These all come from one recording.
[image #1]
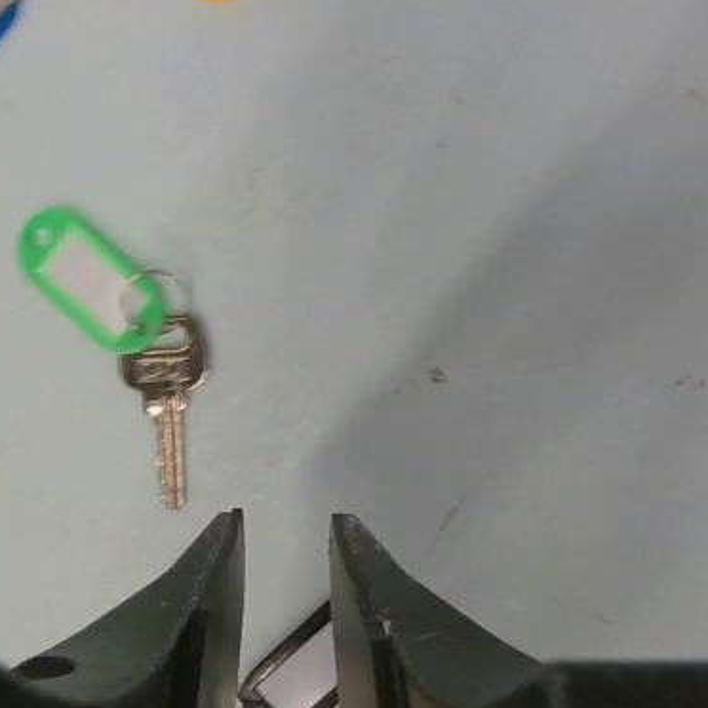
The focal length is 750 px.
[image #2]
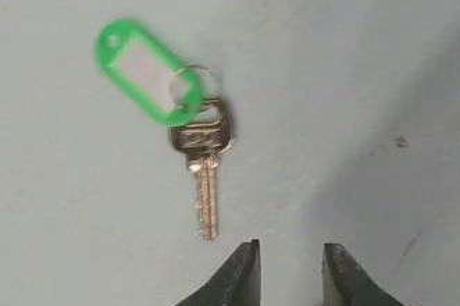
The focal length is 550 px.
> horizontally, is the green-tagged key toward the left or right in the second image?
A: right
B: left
B: left
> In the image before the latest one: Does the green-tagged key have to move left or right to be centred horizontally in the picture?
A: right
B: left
A: right
